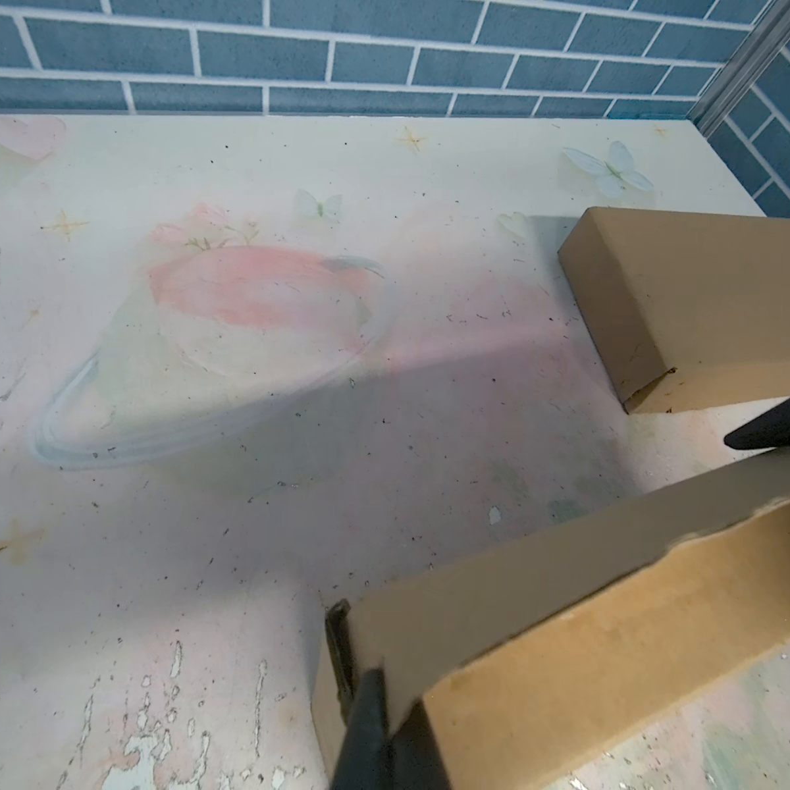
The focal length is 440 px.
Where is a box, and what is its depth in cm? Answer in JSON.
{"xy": [719, 305], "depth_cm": 38.4}
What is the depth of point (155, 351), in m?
0.306
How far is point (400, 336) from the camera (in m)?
0.359
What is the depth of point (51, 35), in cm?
35.8
